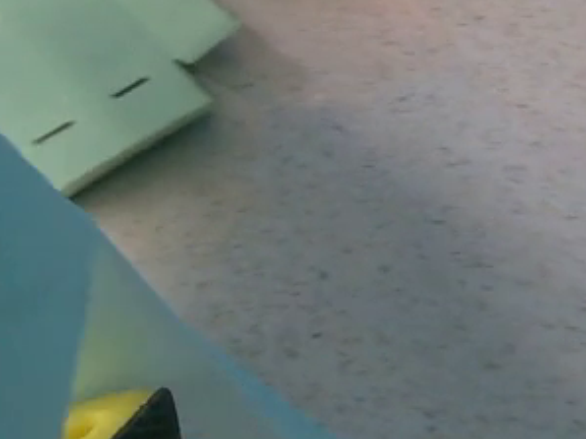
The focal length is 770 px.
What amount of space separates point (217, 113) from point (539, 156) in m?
0.169

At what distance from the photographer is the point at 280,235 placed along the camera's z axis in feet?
1.165

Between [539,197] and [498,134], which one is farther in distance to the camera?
[498,134]

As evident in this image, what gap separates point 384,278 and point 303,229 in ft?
0.151

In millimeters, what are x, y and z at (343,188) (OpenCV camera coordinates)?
(24, -15, 368)

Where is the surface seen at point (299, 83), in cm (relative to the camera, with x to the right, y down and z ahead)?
(0.4, -7.5, 42.1)

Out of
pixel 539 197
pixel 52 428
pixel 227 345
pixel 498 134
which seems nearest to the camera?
pixel 52 428

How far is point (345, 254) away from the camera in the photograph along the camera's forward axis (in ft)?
1.124

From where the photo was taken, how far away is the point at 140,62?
0.436 metres

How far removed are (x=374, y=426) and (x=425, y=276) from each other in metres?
0.070

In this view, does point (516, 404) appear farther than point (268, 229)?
No

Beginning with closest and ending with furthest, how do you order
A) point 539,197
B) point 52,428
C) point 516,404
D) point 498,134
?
point 52,428 < point 516,404 < point 539,197 < point 498,134

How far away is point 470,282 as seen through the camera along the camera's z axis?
12.76 inches

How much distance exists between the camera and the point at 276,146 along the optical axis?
1.284ft

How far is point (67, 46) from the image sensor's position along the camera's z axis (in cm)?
45.9

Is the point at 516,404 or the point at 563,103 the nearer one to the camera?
the point at 516,404

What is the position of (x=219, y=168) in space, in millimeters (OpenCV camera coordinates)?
(-35, -26, 387)

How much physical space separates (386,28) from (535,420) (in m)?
0.249

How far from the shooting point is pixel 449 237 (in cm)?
34.1

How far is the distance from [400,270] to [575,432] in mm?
97

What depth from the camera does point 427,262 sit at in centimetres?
33.4

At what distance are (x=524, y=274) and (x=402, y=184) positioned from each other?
75 mm

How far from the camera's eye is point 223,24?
0.423 m
